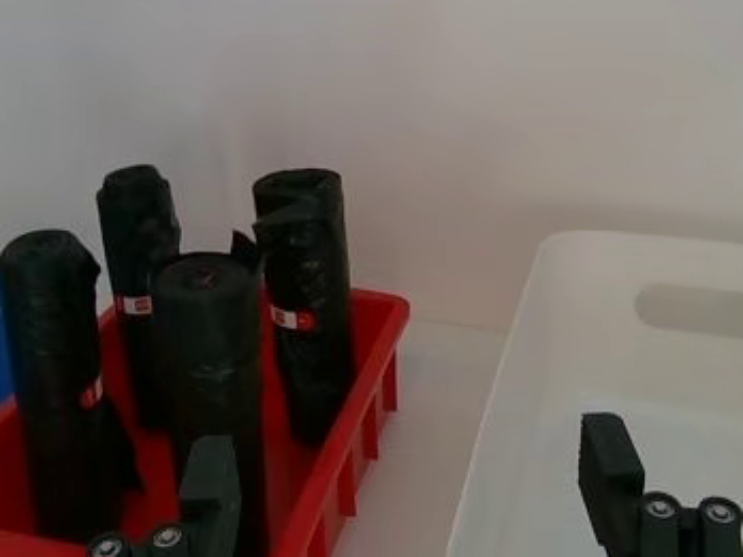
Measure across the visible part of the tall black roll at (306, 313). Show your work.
True size ≈ 15.8 cm
Edge pixels: (295, 169), (317, 441)
Size in the image = sqrt((317 - 295)^2 + (441 - 169)^2) = 273 px
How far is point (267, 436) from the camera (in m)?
0.497
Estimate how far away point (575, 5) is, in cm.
51.7
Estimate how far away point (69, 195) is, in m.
0.681
